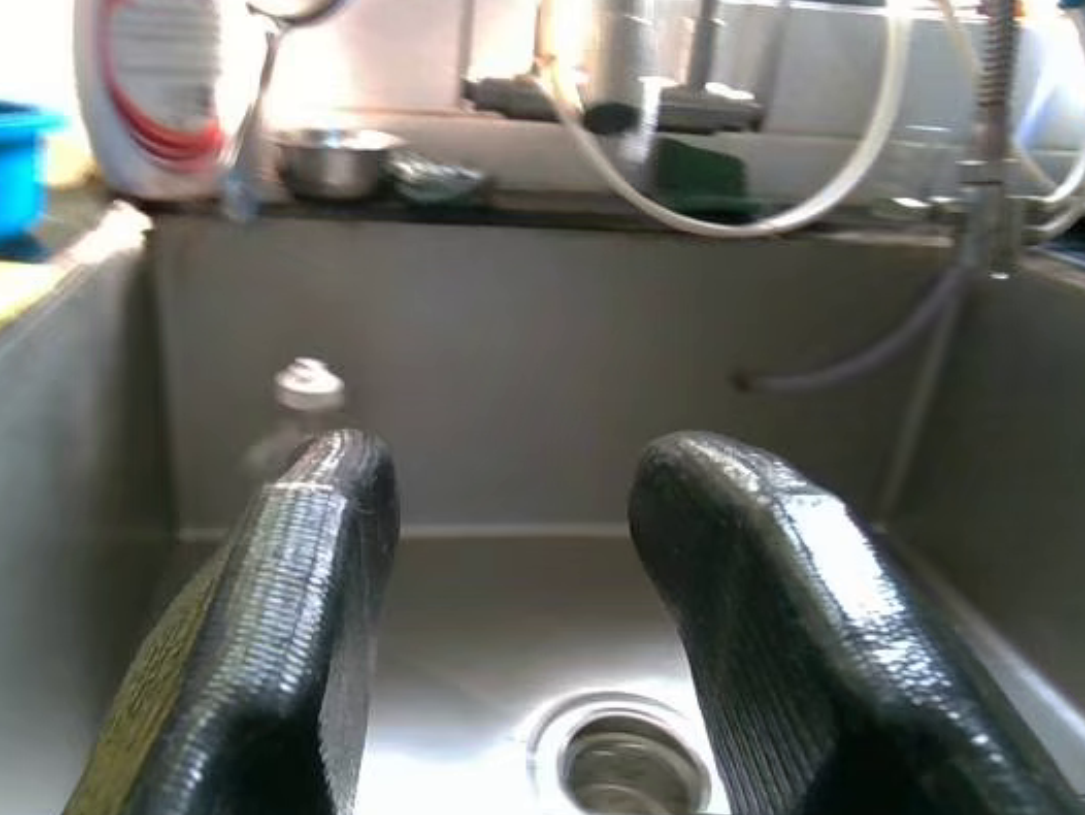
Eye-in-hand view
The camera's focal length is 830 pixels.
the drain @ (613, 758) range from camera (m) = 0.437
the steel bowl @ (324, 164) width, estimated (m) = 0.062
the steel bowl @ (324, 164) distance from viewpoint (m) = 0.477
